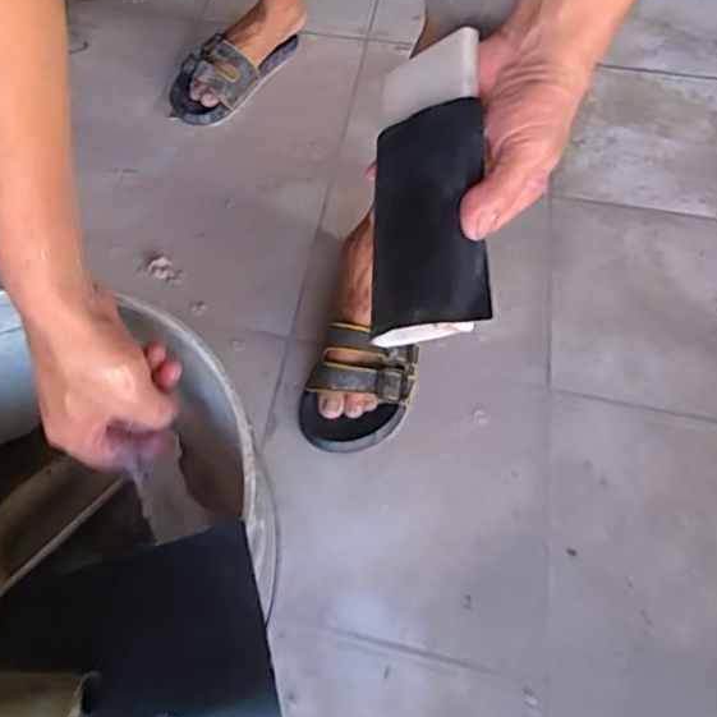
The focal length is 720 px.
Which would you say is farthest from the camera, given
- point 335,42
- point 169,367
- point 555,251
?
point 335,42

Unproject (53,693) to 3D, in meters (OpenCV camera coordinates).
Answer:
(-0.154, 0.165, 0.367)

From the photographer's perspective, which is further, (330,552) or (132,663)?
(330,552)

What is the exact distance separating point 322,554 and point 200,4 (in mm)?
920

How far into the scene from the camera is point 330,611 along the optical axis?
72.7cm

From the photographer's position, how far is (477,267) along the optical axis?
0.415m

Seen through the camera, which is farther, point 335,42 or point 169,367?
point 335,42

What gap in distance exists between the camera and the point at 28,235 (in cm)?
36.0

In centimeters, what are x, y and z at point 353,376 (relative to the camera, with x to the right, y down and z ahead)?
(-0.9, 1.6, 78.3)

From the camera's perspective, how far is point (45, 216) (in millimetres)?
362

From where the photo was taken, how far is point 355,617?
72.4 centimetres

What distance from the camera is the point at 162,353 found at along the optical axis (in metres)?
0.475

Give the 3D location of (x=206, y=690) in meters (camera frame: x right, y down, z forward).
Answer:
(-0.079, 0.166, 0.382)

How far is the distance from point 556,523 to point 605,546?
47 millimetres

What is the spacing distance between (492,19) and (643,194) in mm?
603

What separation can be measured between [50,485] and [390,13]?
0.963 m

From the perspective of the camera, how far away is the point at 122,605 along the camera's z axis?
0.407m

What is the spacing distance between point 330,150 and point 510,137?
25.07 inches

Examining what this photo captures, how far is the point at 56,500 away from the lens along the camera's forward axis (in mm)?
616

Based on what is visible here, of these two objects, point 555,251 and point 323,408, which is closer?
point 323,408

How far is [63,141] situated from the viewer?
13.94 inches

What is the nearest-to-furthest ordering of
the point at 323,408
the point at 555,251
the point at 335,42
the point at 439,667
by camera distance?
the point at 439,667, the point at 323,408, the point at 555,251, the point at 335,42

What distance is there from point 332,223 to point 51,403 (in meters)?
0.582
